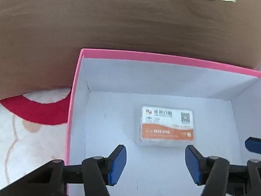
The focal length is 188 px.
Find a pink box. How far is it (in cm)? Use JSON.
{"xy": [172, 57], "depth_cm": 21.3}
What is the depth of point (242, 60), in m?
0.243
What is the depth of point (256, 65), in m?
0.265
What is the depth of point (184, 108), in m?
0.290
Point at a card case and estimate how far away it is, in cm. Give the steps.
Pixel: (166, 126)
Endpoints: (139, 124), (195, 128)
Apparent size = sqrt((195 - 139)^2 + (128 - 124)^2) = 56 px
Physical size: about 7.6 cm
Distance from the camera = focal length * physical size / apparent size = 188 * 7.6 / 56 = 25.5 cm
